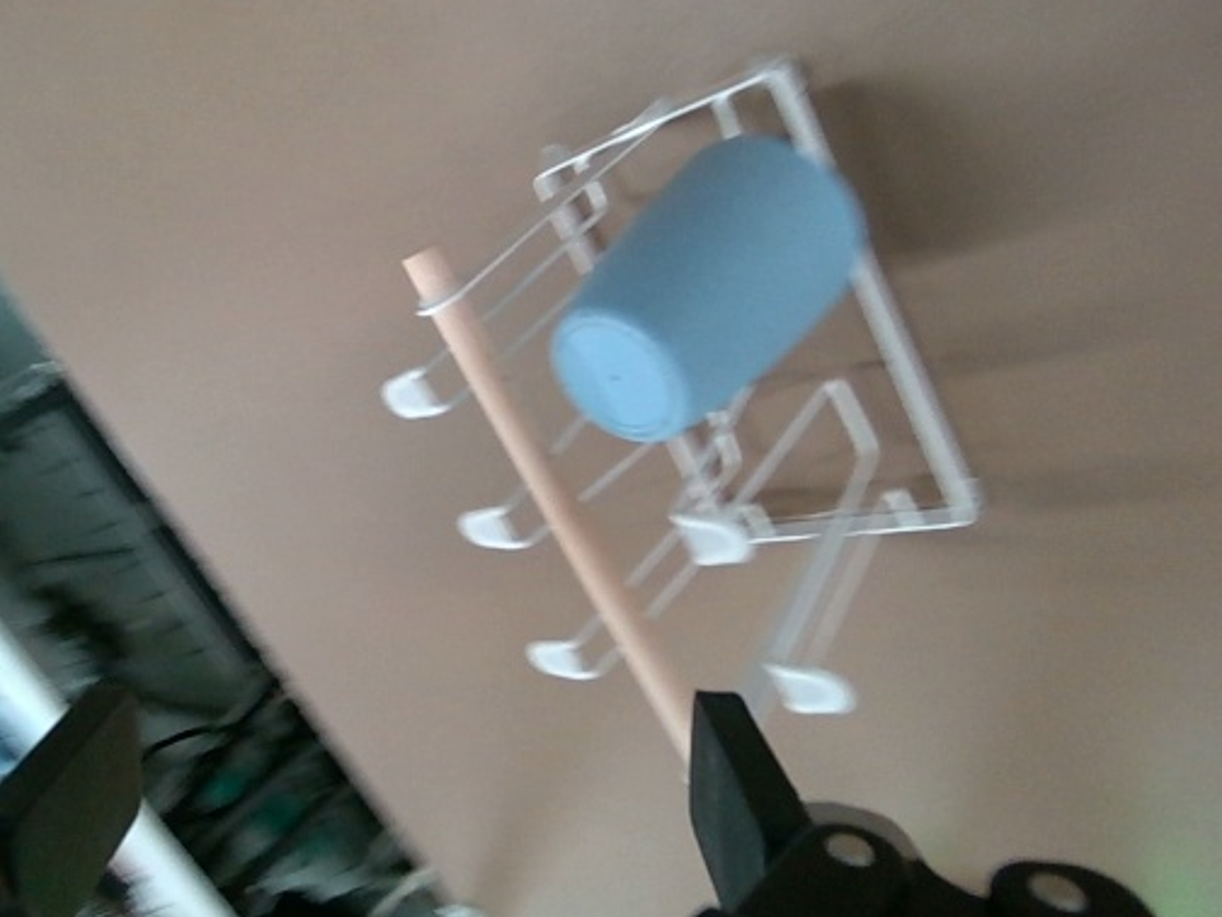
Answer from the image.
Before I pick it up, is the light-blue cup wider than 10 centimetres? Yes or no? no
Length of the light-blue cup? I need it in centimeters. 12.4
